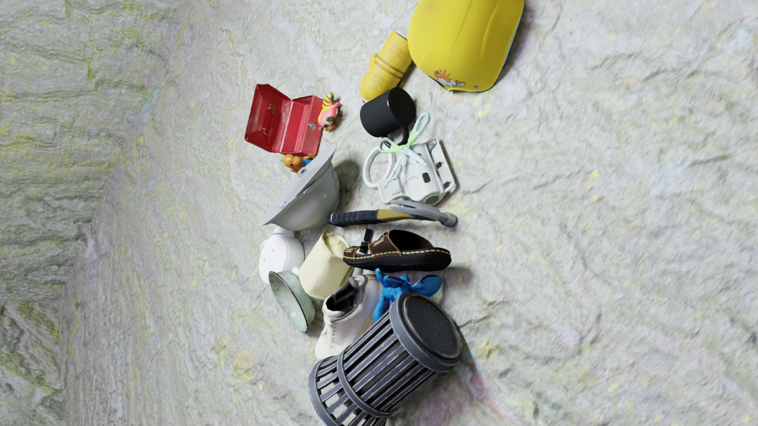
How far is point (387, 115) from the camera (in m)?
1.078
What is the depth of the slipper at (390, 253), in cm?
98.9
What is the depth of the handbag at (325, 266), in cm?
117.0
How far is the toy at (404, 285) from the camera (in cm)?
96.7
